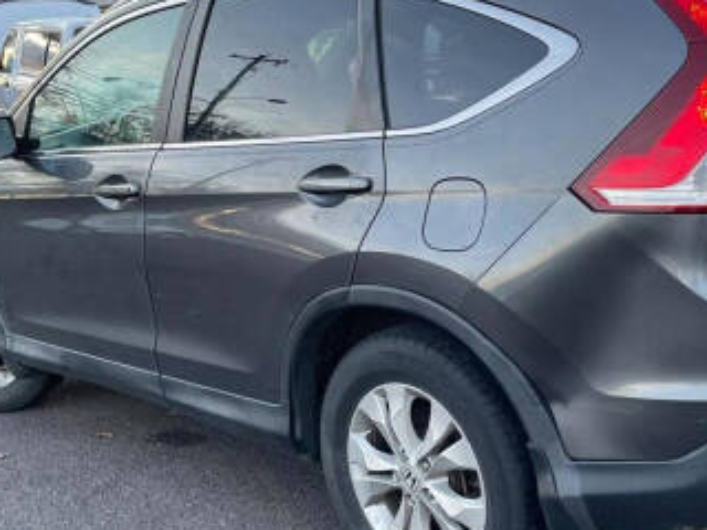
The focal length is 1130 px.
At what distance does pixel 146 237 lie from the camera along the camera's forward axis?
3797 mm

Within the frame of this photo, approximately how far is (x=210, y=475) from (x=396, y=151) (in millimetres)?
1855

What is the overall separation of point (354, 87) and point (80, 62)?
1573 millimetres

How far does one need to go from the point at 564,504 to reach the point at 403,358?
0.57 meters

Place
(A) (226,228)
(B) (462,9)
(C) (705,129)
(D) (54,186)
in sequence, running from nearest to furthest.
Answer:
1. (C) (705,129)
2. (B) (462,9)
3. (A) (226,228)
4. (D) (54,186)

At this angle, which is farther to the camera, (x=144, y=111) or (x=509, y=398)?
(x=144, y=111)

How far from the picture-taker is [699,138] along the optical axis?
2.41 meters

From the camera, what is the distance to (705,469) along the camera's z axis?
2467mm

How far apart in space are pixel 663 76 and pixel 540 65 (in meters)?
0.33

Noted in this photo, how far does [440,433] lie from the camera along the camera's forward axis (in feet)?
9.71

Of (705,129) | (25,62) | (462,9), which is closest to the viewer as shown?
(705,129)

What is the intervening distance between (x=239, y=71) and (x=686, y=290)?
171 centimetres

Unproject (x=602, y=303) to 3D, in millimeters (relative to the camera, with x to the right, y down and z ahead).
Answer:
(561, 87, 2524)

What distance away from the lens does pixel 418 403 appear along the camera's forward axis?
306cm

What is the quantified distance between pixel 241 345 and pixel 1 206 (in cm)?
156

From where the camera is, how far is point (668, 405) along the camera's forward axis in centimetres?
247

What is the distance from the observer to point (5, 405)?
509cm

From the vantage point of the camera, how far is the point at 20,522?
157 inches

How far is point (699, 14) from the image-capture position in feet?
8.14

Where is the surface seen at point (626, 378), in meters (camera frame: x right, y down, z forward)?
(0.62, 0.26, 2.52)

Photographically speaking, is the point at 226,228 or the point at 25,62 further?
the point at 25,62

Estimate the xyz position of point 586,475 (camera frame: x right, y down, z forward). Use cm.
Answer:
(55, 49, 261)
